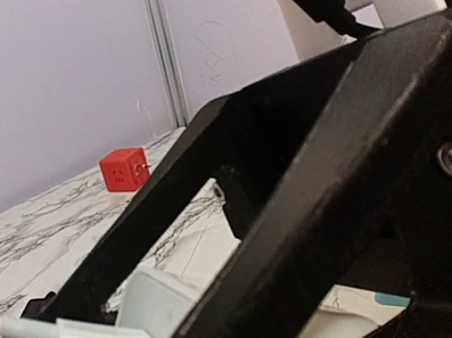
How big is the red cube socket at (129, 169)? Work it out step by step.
True size ≈ 7.7 cm
Edge pixels: (103, 176), (146, 165)
Size in the image = √((146 − 103)² + (176 − 165)²) = 44 px
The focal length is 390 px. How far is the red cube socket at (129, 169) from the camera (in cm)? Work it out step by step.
Distance = focal length × true size ÷ size in the image = 390 × 7.7 ÷ 44 = 68.2 cm
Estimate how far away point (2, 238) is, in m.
0.576
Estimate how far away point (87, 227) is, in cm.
55.3
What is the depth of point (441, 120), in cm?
4.7
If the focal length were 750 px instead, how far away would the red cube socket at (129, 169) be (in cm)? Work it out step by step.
Distance = focal length × true size ÷ size in the image = 750 × 7.7 ÷ 44 = 131.2 cm
